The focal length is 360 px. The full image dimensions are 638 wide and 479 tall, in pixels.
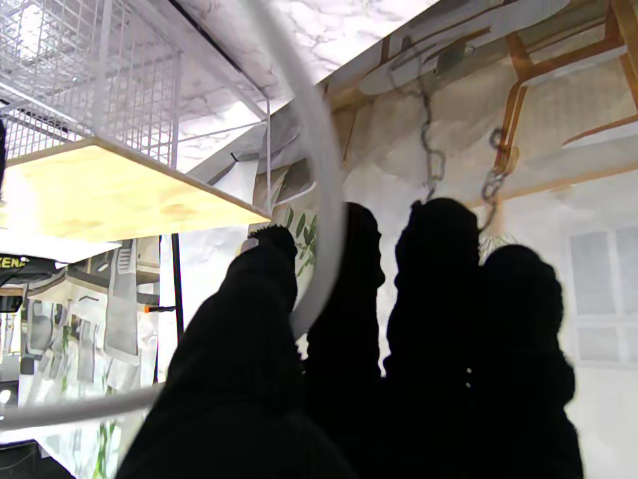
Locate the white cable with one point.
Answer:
(321, 173)

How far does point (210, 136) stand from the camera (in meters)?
0.65

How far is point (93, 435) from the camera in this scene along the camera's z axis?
1.68m

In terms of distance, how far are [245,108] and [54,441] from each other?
2417mm

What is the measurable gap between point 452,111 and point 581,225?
0.30m

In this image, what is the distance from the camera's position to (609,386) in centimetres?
35.4

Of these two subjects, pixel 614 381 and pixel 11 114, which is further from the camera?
pixel 11 114

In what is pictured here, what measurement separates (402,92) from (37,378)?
288.0 centimetres

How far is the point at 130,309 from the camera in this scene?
1.58 meters

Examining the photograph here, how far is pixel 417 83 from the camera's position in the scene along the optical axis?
2.338ft

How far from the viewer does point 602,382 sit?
0.36 m

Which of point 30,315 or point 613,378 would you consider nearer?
point 613,378

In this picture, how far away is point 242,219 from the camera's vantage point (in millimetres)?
495

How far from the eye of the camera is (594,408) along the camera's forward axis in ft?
1.18

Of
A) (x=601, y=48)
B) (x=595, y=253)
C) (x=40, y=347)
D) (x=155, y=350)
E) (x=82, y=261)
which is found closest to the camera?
(x=595, y=253)

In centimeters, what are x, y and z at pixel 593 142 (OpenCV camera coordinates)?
(34.1, -12.1, 43.8)

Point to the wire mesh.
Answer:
(115, 79)

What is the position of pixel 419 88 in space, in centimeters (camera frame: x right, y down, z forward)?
(19.4, -29.0, 70.2)

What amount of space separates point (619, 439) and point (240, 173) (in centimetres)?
107.9
